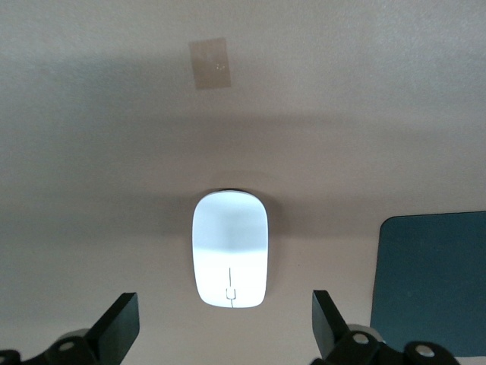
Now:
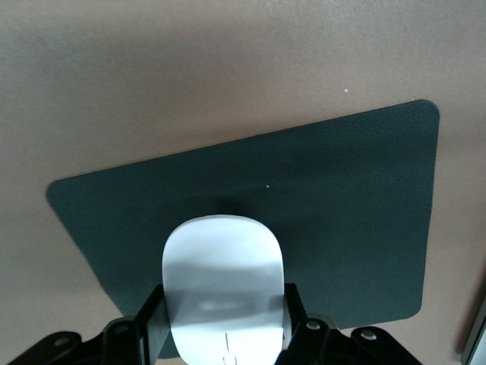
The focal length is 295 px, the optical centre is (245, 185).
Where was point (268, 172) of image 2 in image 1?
out of view
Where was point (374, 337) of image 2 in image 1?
on the gripper
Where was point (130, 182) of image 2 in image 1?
[440, 224]
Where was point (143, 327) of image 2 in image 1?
on the gripper
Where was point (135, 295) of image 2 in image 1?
[390, 303]
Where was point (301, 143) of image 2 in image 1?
out of view
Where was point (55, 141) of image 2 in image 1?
[409, 192]
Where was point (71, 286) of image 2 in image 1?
[349, 290]
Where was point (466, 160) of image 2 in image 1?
out of view
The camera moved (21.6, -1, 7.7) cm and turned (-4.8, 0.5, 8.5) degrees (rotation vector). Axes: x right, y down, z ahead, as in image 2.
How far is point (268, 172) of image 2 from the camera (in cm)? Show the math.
In image 1: out of view, so can't triangulate
Depth ≈ 15.7 cm
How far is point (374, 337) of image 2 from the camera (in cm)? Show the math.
In image 1: it moves with the camera, so can't triangulate
Depth ≈ 10.2 cm
